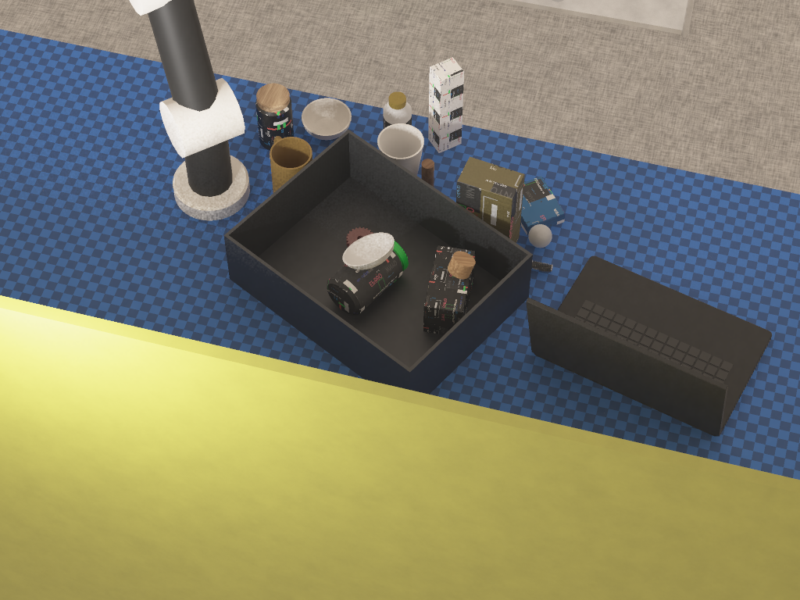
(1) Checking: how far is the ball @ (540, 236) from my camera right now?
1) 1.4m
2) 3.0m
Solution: 2
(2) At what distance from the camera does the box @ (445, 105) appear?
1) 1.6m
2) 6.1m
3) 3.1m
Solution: 3
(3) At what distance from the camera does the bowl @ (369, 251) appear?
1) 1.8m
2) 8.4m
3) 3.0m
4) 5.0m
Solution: 3
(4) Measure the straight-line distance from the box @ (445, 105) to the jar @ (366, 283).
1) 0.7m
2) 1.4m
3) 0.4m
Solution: 3
